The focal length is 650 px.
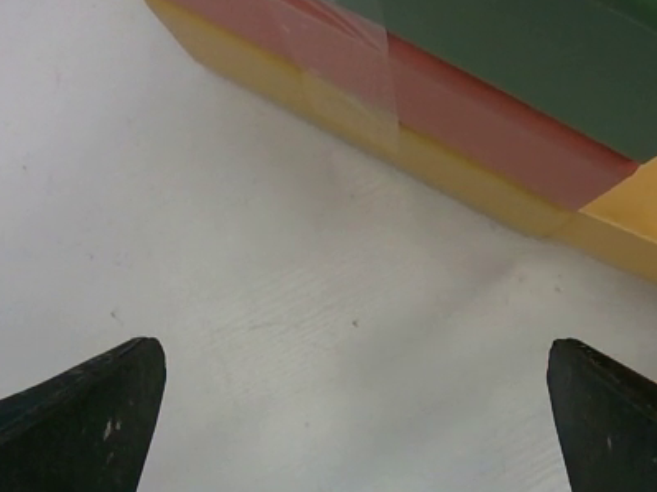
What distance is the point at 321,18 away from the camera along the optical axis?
19.2cm

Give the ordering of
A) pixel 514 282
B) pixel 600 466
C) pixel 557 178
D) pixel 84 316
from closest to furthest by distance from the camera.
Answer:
pixel 600 466
pixel 557 178
pixel 514 282
pixel 84 316

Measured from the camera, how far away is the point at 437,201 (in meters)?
0.321

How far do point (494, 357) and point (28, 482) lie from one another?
0.245m

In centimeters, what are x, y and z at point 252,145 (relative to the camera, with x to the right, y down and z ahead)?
(-3.8, -5.1, 33.6)

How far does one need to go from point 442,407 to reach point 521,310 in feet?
0.201

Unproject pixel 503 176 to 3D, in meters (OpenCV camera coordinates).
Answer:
(0.066, -0.026, 0.242)

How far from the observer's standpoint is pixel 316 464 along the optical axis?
311mm

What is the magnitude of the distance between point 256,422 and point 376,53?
0.196 meters

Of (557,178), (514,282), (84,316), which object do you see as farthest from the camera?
(84,316)

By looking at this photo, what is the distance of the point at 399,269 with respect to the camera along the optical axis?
31.9cm

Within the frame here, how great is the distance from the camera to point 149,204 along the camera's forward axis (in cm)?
33.8

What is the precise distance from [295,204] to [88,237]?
108mm

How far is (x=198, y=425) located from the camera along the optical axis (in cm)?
32.1

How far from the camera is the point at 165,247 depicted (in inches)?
13.16

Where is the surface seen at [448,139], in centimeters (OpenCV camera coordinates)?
(4.4, -3.9, 23.3)

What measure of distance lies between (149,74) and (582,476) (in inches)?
11.81

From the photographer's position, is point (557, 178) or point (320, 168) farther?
point (320, 168)

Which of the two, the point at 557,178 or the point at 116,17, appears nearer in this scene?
the point at 557,178

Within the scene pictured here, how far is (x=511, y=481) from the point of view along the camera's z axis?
29.8 centimetres

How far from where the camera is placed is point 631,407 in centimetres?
9.5

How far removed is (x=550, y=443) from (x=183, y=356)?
18.6cm
